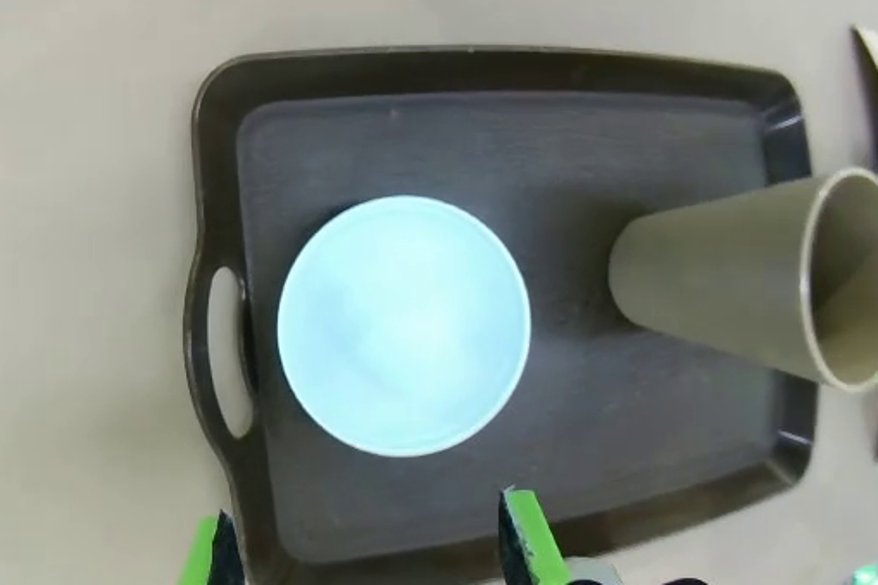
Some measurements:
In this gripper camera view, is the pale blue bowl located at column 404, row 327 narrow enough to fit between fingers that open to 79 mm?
no

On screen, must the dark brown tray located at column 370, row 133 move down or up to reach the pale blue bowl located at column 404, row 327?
down

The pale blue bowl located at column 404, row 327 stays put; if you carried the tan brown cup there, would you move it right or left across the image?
left

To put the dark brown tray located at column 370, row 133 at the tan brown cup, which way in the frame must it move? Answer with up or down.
down

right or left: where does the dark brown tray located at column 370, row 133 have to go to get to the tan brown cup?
right

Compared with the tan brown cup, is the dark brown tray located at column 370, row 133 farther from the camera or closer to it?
farther

